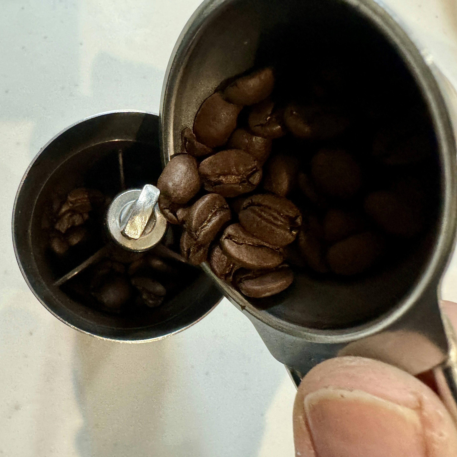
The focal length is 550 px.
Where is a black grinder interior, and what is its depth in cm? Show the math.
Pixel: (108, 175)
Edges: (71, 126), (131, 340)
Size in pixels = √((131 - 71)² + (340 - 126)²) = 222 px
Physical size ≈ 4.7 cm
Depth = focal length · physical size / size in pixels = 550 · 4.7 / 222 = 11.6 cm
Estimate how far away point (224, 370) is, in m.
0.13
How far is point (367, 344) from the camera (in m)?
0.07
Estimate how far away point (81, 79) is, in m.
0.14
